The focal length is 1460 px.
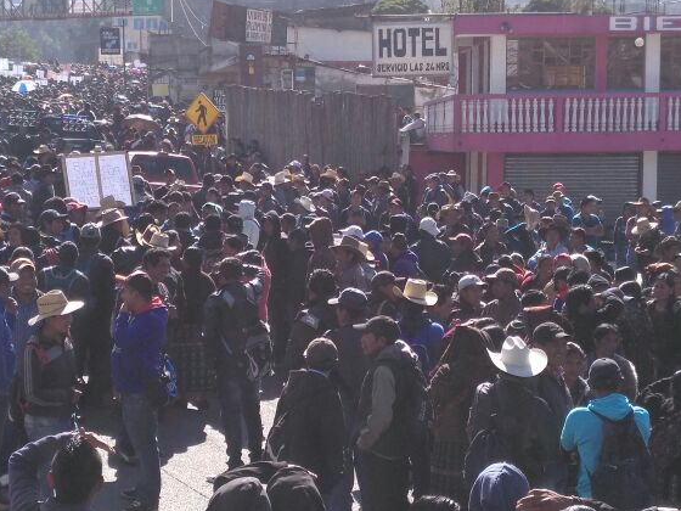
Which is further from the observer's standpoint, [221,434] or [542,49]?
[542,49]

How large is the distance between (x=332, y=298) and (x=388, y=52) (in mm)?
22070

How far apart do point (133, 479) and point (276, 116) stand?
76.0 ft

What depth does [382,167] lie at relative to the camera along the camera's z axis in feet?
88.2

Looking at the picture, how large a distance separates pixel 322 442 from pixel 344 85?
1507 inches

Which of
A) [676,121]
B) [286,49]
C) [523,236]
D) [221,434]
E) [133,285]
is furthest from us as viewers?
[286,49]

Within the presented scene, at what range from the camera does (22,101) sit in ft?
169

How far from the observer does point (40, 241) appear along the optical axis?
14.3 m

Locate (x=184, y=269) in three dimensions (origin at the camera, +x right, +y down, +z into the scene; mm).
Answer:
(-1333, 119, 12458)

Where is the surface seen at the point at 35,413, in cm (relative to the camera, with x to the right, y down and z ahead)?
(-186, 96, 888)

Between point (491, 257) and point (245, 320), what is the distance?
17.3ft

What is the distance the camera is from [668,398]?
8418 mm

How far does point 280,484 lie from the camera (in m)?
5.45

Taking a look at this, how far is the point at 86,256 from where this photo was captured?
41.8ft

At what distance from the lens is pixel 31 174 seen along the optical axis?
65.6 ft

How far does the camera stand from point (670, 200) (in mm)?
29067

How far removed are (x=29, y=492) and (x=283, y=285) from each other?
29.2 ft

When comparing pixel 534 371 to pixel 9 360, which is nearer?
pixel 534 371

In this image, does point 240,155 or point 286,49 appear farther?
point 286,49

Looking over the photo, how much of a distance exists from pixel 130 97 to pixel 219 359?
1885 inches

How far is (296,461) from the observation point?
8.07 metres

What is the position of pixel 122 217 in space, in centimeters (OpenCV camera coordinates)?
(-213, -37, 1425)

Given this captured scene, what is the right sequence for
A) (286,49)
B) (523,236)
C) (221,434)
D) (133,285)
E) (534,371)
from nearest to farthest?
(534,371) < (133,285) < (221,434) < (523,236) < (286,49)
